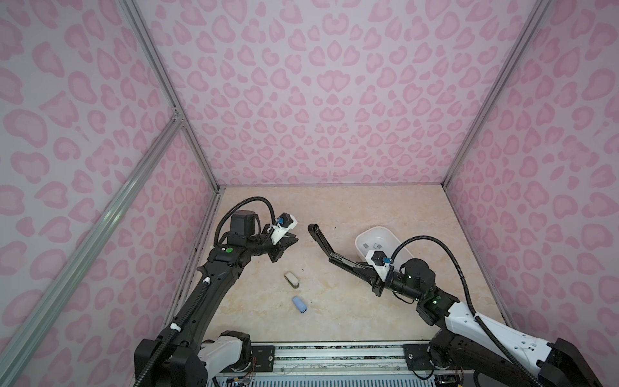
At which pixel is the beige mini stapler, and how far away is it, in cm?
(289, 276), 89.6 cm
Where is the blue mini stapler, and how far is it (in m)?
(301, 307), 0.821 m
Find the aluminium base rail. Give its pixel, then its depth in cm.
(310, 360), 75.9 cm
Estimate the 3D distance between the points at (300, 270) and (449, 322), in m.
0.536
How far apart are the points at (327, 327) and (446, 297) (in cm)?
39.9
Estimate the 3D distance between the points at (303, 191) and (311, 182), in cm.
7.9
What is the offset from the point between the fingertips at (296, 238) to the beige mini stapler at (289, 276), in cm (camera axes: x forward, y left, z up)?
12.0, 3.7, -15.8
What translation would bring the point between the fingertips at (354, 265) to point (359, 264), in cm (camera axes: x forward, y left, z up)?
-1.0, -1.4, 0.6
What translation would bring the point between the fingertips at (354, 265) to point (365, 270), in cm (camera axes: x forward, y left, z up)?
-4.7, -2.6, -0.4
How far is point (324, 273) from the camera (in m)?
0.939
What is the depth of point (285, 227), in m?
0.670
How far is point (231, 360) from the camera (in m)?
0.605
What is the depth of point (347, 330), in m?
0.806
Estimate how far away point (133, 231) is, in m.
0.743
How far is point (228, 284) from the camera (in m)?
0.527
